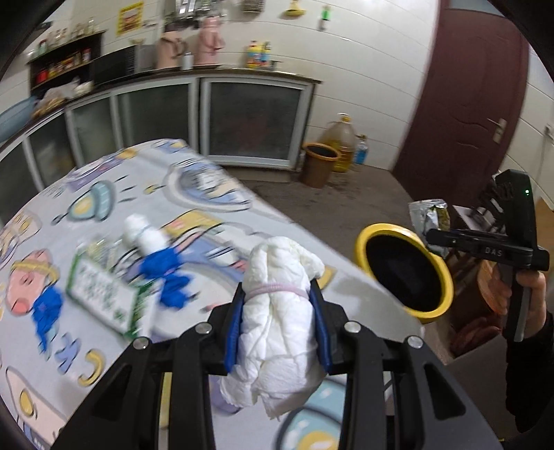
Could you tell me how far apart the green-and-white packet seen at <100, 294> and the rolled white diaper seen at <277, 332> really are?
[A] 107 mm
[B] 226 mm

B

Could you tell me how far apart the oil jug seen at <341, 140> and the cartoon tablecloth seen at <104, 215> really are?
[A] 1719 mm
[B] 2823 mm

A

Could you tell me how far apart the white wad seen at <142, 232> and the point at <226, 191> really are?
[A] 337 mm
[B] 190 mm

B

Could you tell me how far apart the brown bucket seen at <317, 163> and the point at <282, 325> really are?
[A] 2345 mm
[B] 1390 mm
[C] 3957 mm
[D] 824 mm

B

